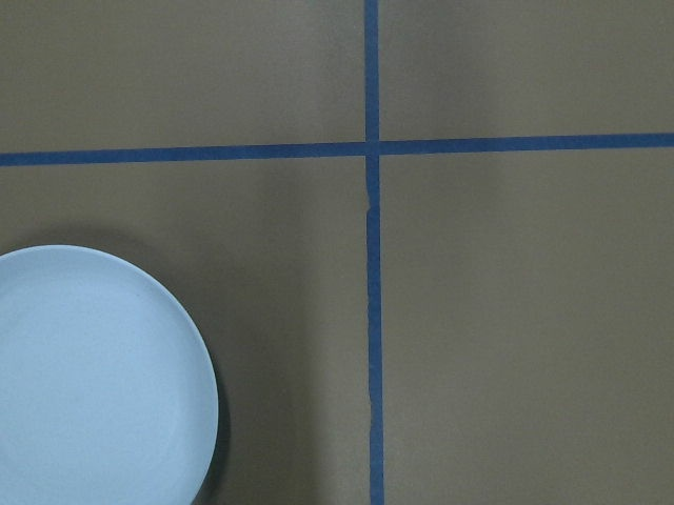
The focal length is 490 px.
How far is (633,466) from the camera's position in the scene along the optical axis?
34.5 cm

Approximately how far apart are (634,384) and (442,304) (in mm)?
146

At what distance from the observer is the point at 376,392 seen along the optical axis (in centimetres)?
35.5

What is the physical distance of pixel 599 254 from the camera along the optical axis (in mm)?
347

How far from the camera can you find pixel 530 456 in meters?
0.349

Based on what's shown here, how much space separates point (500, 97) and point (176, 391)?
0.319 metres

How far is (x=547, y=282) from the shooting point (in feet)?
1.144

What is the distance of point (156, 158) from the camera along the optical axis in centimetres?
36.4

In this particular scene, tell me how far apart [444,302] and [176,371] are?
0.665 ft

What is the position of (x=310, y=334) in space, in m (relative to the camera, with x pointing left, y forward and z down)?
(0.021, 0.358, 0.061)

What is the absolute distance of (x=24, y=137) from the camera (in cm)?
37.0

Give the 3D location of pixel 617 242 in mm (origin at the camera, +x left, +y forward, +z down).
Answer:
(-199, 346, -6)

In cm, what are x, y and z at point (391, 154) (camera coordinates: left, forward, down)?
(-3.9, 35.5, -7.1)

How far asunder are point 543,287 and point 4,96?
428 mm

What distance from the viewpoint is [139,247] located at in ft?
1.201

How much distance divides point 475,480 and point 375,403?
0.090 meters

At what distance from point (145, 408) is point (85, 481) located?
7.2cm

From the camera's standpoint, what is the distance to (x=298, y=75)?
1.176 feet
